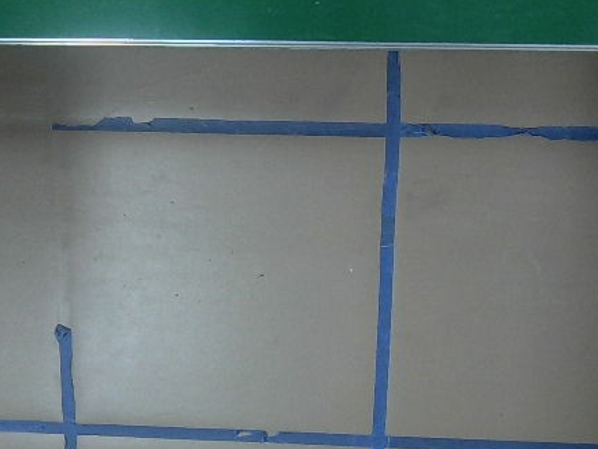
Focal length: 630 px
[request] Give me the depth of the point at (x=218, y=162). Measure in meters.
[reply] ~0.475 meters
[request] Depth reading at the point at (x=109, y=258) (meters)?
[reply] ~0.490 meters
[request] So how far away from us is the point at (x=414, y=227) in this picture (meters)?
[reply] ~0.468 meters
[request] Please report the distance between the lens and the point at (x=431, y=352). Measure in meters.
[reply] ~0.478 meters
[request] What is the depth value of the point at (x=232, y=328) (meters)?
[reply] ~0.488 meters
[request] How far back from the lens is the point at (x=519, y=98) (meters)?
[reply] ~0.452 meters
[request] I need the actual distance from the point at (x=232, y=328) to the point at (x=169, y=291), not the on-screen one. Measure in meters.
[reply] ~0.056 meters
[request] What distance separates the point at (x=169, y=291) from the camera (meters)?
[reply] ~0.489 meters
